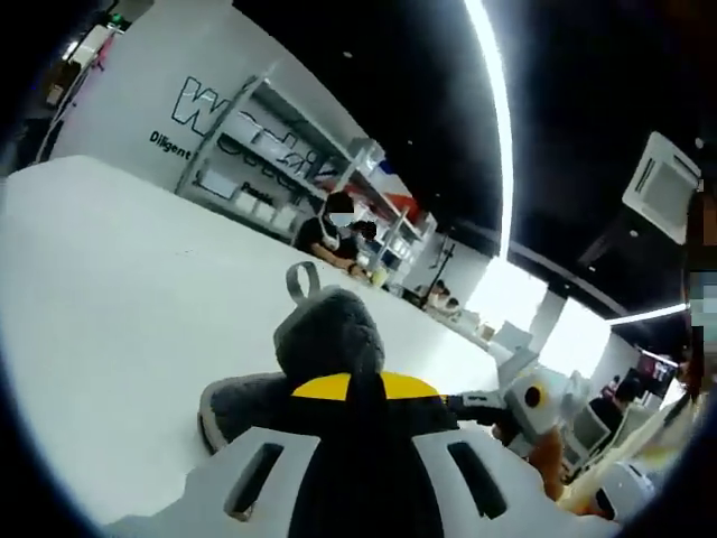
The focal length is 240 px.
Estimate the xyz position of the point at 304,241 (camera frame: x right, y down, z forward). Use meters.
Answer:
(-0.408, -0.191, 1.621)

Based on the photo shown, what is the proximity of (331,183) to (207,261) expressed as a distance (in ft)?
8.927

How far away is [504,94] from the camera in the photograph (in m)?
1.236

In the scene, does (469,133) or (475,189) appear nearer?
(469,133)

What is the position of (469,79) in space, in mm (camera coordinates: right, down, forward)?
(1039, -1835, 1571)

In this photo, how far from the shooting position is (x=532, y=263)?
5.011 metres

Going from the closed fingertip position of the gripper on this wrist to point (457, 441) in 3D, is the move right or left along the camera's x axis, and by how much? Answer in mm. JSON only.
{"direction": "right", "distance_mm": 32}

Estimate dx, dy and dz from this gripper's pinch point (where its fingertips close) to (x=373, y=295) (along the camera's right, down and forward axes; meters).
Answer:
(0.060, 0.087, 1.109)

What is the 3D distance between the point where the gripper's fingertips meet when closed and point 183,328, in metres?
0.198

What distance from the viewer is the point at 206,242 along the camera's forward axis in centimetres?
47.4

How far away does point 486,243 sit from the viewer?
5.527 metres

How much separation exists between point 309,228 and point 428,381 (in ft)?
4.652

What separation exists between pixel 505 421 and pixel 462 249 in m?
6.484

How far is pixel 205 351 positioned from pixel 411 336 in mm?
713

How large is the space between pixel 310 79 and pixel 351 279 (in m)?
2.602

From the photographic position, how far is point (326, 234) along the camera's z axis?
1677mm

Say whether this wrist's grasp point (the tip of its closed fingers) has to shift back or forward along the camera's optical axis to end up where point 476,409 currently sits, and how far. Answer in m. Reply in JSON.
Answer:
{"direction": "forward", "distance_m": 0.094}

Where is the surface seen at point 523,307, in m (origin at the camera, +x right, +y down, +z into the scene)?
(4.146, 0.996, 5.051)

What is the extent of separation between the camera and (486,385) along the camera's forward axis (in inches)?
26.07

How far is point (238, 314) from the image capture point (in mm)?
299

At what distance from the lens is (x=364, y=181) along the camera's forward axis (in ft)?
9.907

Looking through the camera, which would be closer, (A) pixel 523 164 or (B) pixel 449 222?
(A) pixel 523 164

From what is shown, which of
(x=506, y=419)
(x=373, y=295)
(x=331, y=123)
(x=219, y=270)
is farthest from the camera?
(x=331, y=123)

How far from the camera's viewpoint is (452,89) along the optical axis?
1.818 metres

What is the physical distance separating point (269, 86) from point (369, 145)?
4.890 ft

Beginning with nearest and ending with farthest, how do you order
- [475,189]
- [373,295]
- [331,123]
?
[373,295] → [331,123] → [475,189]
